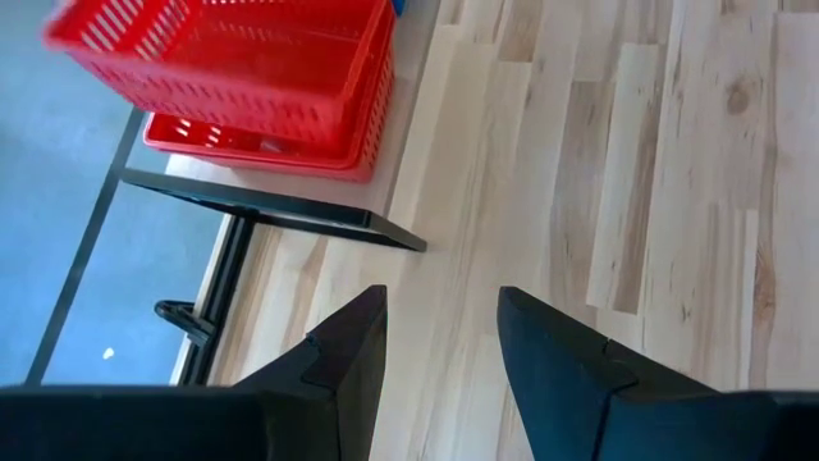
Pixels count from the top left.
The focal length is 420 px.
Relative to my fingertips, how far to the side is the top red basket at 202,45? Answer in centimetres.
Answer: Roughly 16.4 cm left for the top red basket at 202,45.
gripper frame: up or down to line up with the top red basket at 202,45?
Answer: In the tool frame, the vertical direction toward the top red basket at 202,45 is up.
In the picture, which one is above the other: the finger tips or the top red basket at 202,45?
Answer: The top red basket at 202,45 appears above the finger tips in the picture.
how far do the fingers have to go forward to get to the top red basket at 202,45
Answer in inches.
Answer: 9.1 in ahead.
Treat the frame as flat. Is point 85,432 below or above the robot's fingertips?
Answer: Point 85,432 appears below the robot's fingertips in the frame.
